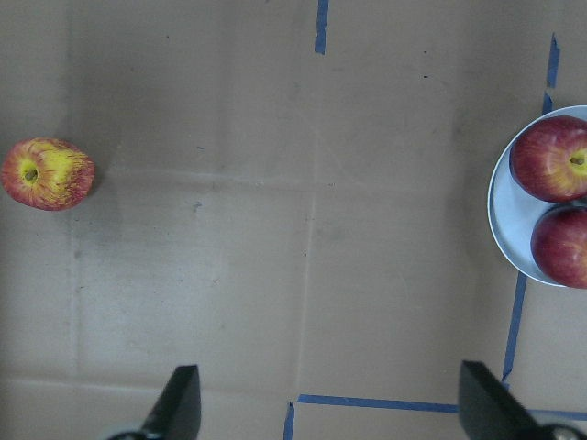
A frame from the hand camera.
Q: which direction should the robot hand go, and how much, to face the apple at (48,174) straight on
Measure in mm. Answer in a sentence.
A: To aim the arm at the apple at (48,174), jog it 229mm to the left and 76mm up.
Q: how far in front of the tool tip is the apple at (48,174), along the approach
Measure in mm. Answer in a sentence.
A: The along-axis distance from the fingertips to the apple at (48,174) works out to 216mm.
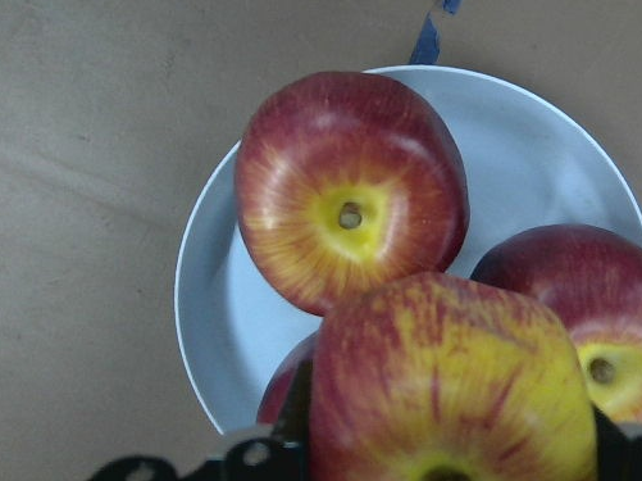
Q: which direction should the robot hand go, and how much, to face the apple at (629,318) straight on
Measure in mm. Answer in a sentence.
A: To aim the arm at the apple at (629,318), jog it 61mm to the right and 14mm up.
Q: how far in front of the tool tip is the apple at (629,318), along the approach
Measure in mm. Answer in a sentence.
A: The along-axis distance from the fingertips to the apple at (629,318) works out to 18mm.
